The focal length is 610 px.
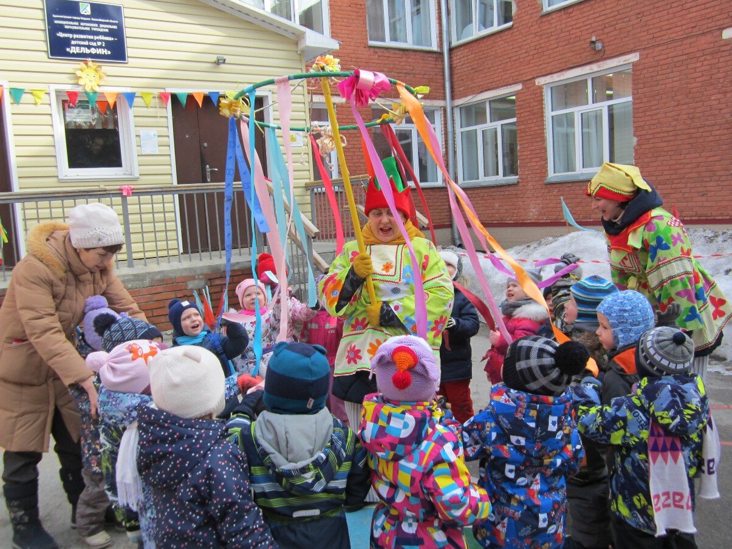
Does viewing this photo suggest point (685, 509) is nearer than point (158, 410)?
No

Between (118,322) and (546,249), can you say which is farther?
(546,249)

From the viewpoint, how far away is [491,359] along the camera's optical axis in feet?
11.1

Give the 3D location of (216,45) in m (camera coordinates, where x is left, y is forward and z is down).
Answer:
(2.31, 9.40, -3.54)

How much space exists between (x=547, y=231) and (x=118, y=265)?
8.19 m

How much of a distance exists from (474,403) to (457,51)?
10.8 m

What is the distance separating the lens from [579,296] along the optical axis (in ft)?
10.2

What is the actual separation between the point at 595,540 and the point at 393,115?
7.79 feet

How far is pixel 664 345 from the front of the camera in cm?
220

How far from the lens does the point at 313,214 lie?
29.0 ft

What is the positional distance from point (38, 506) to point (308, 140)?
24.1ft

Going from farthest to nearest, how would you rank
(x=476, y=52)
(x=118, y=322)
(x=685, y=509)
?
(x=476, y=52) > (x=118, y=322) > (x=685, y=509)

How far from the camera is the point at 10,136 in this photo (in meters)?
8.01

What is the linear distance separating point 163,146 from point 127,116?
0.63 metres

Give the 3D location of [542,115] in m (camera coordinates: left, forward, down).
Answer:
(-3.54, 12.20, -3.18)

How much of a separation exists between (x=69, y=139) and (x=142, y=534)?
305 inches

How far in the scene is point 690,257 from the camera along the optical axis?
2.94m

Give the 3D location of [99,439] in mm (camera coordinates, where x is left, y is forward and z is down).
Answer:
(1241, 2839, 768)

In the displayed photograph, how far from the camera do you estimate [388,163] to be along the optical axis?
137 inches

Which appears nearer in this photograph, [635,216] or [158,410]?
[158,410]

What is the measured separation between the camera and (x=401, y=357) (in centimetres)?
194

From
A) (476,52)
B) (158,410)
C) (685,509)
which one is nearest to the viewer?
(158,410)

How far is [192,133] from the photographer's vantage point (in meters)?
9.35
